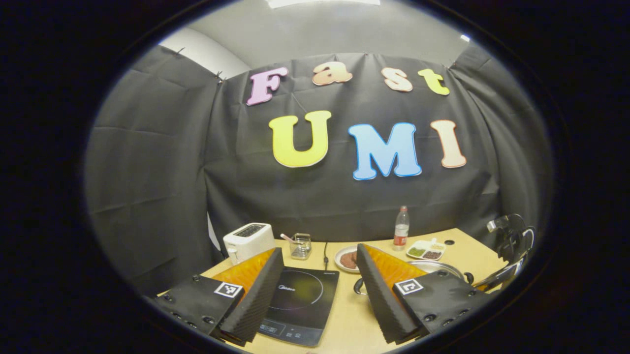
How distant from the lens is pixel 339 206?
2.606ft

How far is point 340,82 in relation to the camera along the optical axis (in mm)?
788

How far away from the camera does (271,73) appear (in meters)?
0.865

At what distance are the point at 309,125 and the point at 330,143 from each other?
0.166 m

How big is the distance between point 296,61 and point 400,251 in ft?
4.850

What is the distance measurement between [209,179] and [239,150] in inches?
12.59

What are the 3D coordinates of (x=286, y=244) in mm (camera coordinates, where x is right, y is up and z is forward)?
(-159, -413, 794)

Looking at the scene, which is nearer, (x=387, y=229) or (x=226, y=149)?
(x=387, y=229)

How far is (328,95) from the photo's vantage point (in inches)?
31.35

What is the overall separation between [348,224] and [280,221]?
0.381m

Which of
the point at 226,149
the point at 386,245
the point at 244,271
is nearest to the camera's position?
the point at 244,271

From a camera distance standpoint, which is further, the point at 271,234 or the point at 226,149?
the point at 226,149

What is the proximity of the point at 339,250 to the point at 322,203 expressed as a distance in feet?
0.950

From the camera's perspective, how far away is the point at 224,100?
3.034 ft

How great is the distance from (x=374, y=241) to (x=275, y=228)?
1.853 feet

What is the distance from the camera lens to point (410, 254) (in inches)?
19.65

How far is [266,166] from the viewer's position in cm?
85.7

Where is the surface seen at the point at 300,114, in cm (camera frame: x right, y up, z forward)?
(-8.2, 41.5, 82.5)

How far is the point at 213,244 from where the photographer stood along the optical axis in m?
0.820

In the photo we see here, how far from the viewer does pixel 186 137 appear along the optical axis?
73.8 centimetres

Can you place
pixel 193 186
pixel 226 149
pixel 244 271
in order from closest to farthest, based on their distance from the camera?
pixel 244 271
pixel 193 186
pixel 226 149

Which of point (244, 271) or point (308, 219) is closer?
point (244, 271)

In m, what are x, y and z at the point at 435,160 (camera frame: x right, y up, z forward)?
(0.660, 0.119, 0.678)
